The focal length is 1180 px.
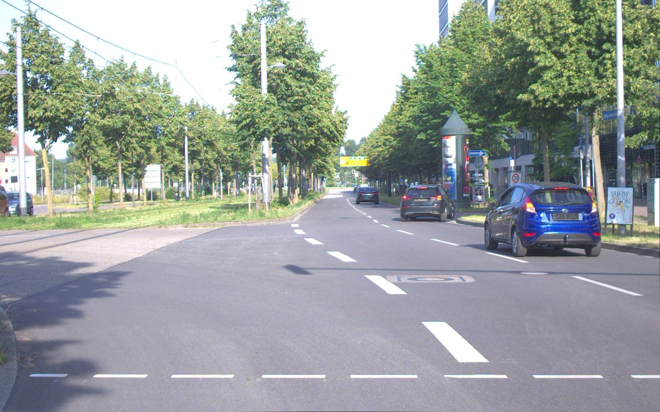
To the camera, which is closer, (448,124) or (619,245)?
(619,245)

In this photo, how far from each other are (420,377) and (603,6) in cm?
3014

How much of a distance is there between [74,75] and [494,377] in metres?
51.9

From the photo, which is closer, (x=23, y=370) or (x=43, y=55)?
(x=23, y=370)

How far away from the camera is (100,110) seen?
7012cm

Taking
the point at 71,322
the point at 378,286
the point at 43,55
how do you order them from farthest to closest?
the point at 43,55
the point at 378,286
the point at 71,322

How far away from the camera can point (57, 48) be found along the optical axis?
193 ft

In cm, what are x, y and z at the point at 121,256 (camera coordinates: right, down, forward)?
(-397, 105, 2269)

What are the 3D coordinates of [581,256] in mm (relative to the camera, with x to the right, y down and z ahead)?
(4912, 1058, 22830)

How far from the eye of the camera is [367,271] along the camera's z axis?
1916 centimetres

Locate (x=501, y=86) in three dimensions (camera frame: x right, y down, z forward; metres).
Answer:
(7.09, -4.67, 48.01)

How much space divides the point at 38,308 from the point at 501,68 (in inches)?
1434

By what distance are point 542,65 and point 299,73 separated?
69.6 feet

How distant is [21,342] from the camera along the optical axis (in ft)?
32.5

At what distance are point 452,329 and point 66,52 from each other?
50.1 metres

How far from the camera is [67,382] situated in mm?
8797

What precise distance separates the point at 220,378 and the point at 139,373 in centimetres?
69

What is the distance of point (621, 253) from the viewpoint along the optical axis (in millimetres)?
23748

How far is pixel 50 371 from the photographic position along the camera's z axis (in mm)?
9441

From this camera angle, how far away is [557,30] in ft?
120

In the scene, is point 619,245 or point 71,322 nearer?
point 71,322

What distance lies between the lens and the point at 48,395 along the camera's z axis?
8362 mm

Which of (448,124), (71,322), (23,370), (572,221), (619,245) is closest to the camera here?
(23,370)
